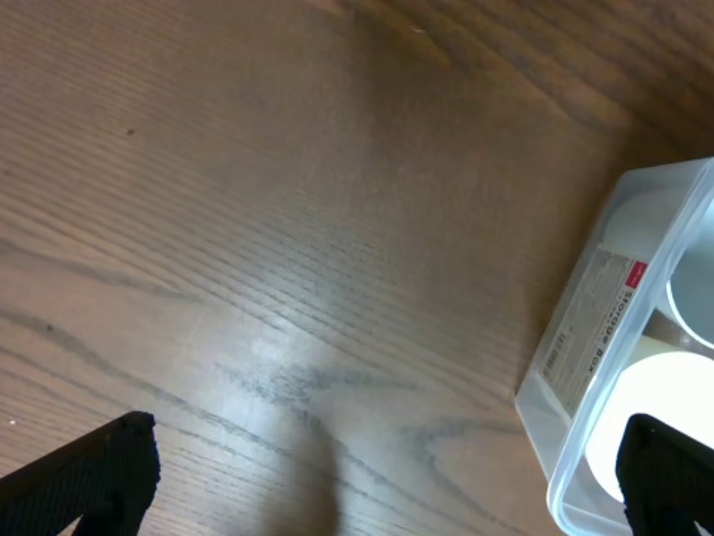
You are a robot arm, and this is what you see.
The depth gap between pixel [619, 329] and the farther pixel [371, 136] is 79 mm.
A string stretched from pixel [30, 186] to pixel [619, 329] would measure 318 mm.
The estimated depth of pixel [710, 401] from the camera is 205 mm.
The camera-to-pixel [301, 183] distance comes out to 280 mm.
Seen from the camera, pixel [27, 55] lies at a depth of 271 mm.
